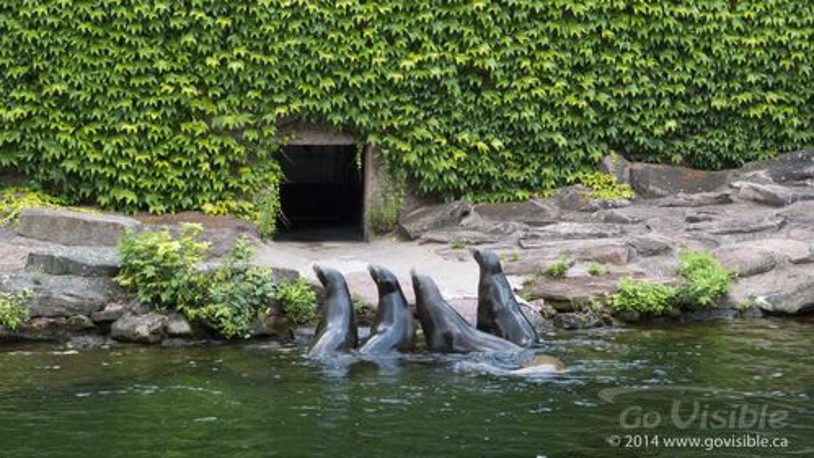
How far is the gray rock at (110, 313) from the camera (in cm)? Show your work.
Opposite edges: (94, 322), (124, 303)
Real size ≈ 36.3 cm
Apparent size = √((124 − 94)² + (322 − 303)²) = 36 px
Focal length ≈ 1310 px
Depth = focal length × real size ÷ apparent size = 1310 × 36.3 ÷ 36 = 1320.9 cm
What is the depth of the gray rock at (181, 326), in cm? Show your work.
Opposite edges: (166, 330), (193, 330)
Real size ≈ 27.4 cm
Apparent size = 193 − 166 = 27 px
Depth = focal length × real size ÷ apparent size = 1310 × 27.4 ÷ 27 = 1329.4 cm
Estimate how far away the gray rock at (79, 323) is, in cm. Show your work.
Opposite edges: (66, 324), (93, 321)
Real size ≈ 27.4 cm
Apparent size = √((93 − 66)² + (324 − 321)²) = 27 px
Depth = focal length × real size ÷ apparent size = 1310 × 27.4 ÷ 27 = 1329.4 cm
